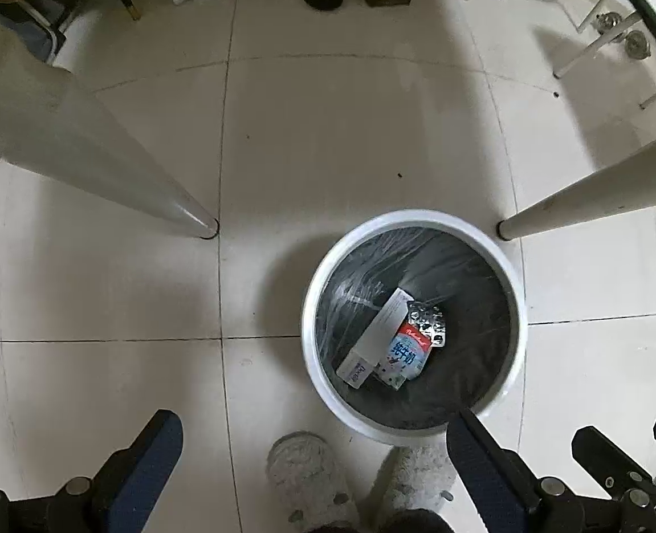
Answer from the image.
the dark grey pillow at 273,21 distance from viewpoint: Dark grey pillow not visible.
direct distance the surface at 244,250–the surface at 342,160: 26.5 centimeters.
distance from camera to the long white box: 43.0 centimeters.
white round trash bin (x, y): 518,292
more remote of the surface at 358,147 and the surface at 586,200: The surface at 358,147.
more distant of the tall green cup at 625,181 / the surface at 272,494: Not in view.
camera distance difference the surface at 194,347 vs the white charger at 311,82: No white charger in view.
